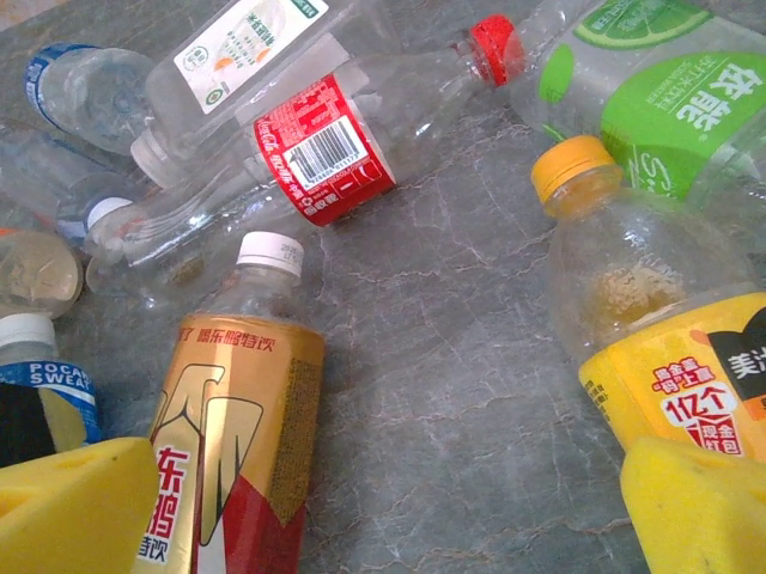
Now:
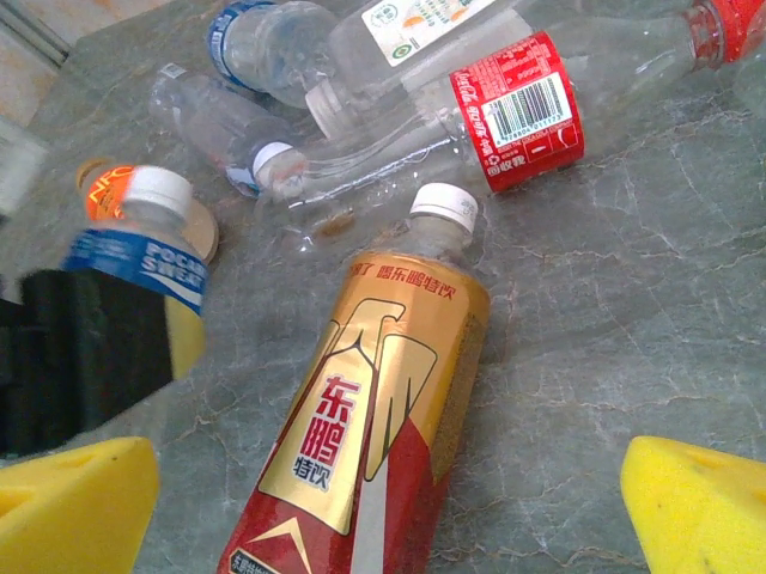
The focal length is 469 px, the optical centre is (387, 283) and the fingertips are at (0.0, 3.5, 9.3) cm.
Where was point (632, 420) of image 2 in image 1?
[459, 426]
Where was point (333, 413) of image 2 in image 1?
[166, 485]
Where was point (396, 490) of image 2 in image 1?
[236, 547]
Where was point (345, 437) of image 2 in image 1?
[179, 506]
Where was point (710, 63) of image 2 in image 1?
[488, 87]
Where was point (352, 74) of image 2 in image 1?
[170, 124]
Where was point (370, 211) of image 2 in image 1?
[218, 253]
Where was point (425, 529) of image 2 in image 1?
[282, 567]
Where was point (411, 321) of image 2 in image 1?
[232, 381]
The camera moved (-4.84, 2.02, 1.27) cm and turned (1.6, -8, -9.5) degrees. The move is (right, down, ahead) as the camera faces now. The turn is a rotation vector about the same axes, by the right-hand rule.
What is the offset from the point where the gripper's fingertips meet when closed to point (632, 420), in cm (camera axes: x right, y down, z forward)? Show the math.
In image 1: (459, 426)
Lens distortion: small
Without the rotation = (459, 426) rotated by (-1.6, 8, 9.5) degrees = (502, 461)
Disparity in x = 502 - 632 = -130 px
Pixels from centre = 502 - 387 = 115 px
Depth = (focal length · move right - pixels from centre · move ahead) / disparity = (469 · (-4.84) - 115 · 1.27) / (-130) = (-2269.96 - 146.05) / (-130) = -2416.01 / (-130) = 18.6 cm
Right of the camera = (x - centre x) · depth / focal length = (632 - 387) · 18.6 / 469 = 9.7 cm
Down from the camera = (y - centre y) · depth / focal length = (420 - 283) · 18.6 / 469 = 5.4 cm
Offset = (right, down, depth) - fingertips = (9.7, 5.4, 18.6) - (0.0, 3.5, 9.3) = (9.7, 1.9, 9.3) cm
If I closed now, would that point be between the fingertips? no
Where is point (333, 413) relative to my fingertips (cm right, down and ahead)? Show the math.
In image 1: (166, 485)
Lens distortion: small
Without the rotation = (166, 485) rotated by (-1.6, 8, 9.5) degrees = (210, 456)
Disparity in x = 210 - 333 = -123 px
Pixels from centre = 210 - 387 = -177 px
Depth = (focal length · move right - pixels from centre · move ahead) / disparity = (469 · (-4.84) - (-177) · 1.27) / (-123) = (-2269.96 - (-224.79)) / (-123) = -2045.17 / (-123) = 16.6 cm
Right of the camera = (x - centre x) · depth / focal length = (333 - 387) · 16.6 / 469 = -1.9 cm
Down from the camera = (y - centre y) · depth / focal length = (413 - 283) · 16.6 / 469 = 4.6 cm
Offset = (right, down, depth) - fingertips = (-1.9, 4.6, 16.6) - (0.0, 3.5, 9.3) = (-1.9, 1.1, 7.3) cm
If I closed now, would that point be between the fingertips? no
